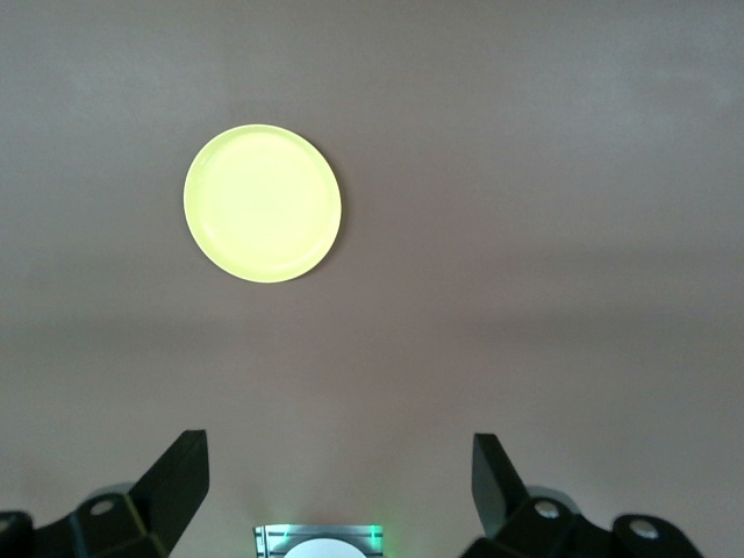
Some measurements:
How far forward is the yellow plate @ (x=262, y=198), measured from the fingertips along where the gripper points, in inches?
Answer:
15.6 in.
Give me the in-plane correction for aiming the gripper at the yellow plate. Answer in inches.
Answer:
Left 4.8 in, then up 4.5 in.
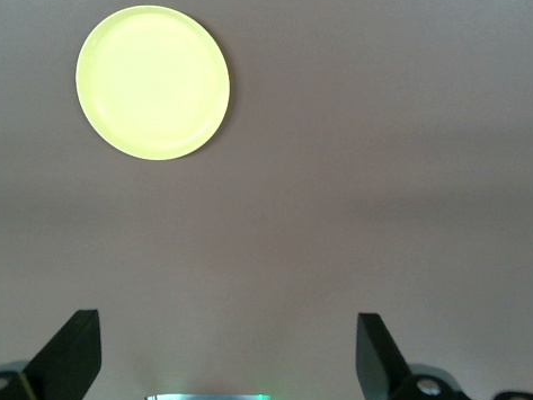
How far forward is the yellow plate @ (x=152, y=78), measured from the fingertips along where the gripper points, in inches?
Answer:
15.5 in.
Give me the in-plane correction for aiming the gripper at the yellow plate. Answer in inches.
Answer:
Left 4.7 in, then up 4.8 in.
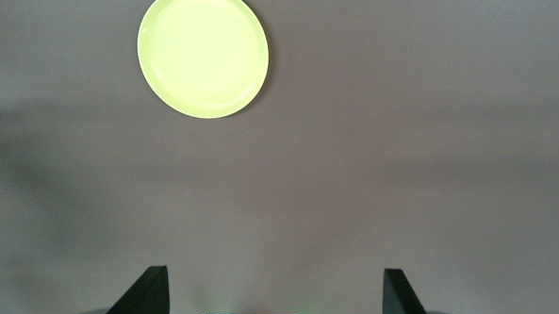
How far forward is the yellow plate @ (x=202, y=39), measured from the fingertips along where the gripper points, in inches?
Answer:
15.0 in.
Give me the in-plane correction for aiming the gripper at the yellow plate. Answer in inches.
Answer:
Left 5.2 in, then up 6.6 in.
